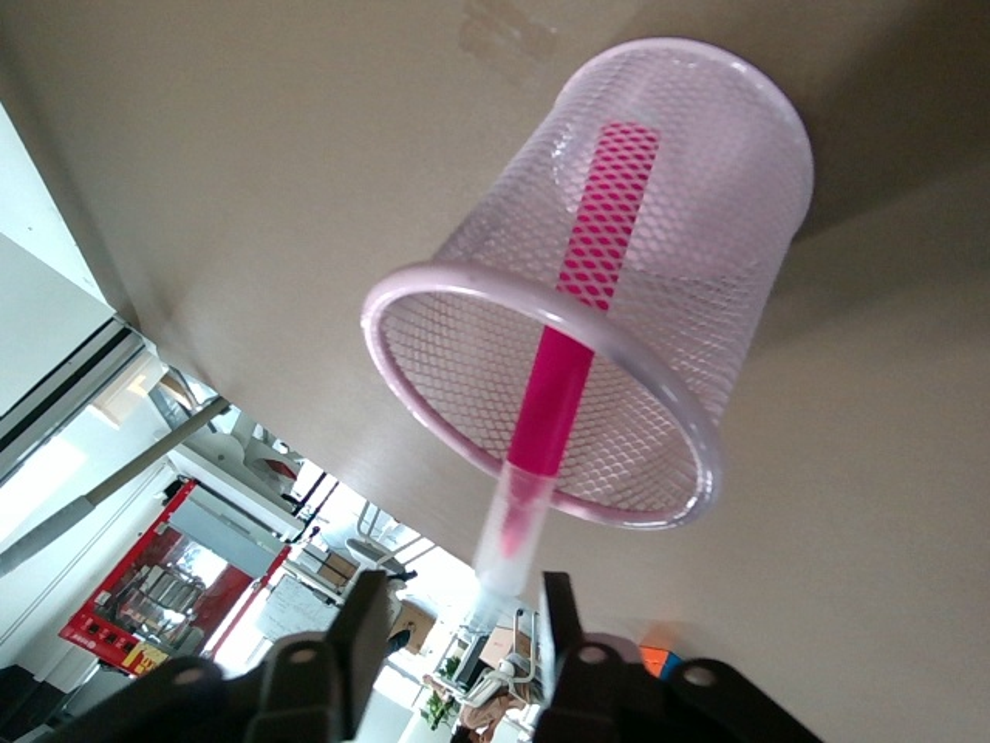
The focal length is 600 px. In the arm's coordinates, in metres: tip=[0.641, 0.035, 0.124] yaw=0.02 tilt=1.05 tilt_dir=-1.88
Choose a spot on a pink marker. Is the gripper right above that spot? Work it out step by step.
Pink marker: at (551, 406)
Spot straight below the gripper: (466, 596)
Gap right in the image: about 0.002 m
Gap up in the image: about 0.049 m
Image right, in the arm's axes = (cos(yaw), sin(yaw)) = (cos(0.02), sin(0.02)) = (1.000, 0.020)
Image up, in the arm's axes = (-sin(yaw), cos(yaw)) = (-0.020, 1.000)
Move = gap right * image right + gap up * image up = 0.002 * (1.000, 0.020) + 0.049 * (-0.020, 1.000) = (0.001, 0.049) m
Goal = tip + move = (0.641, 0.035) + (0.001, 0.049) = (0.642, 0.084) m
Distance to move = sqrt(0.001^2 + 0.049^2) = 0.049 m
Lined up (within 0.02 m)? 0.049 >= 0.02, so no
